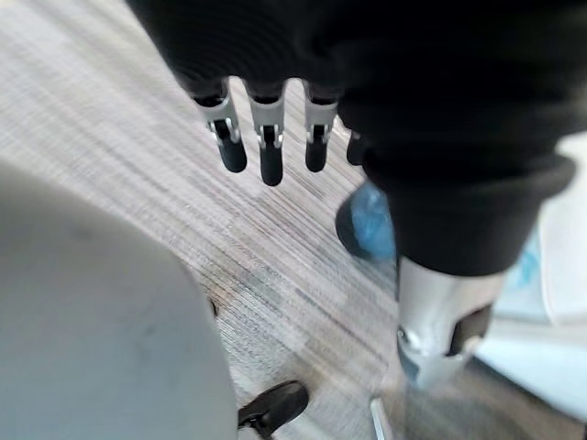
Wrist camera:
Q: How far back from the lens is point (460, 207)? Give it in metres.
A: 0.048 m
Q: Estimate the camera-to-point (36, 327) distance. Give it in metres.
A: 0.111 m
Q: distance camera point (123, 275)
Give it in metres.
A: 0.144 m
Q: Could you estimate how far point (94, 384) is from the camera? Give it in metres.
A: 0.120 m
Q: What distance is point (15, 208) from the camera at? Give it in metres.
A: 0.123 m
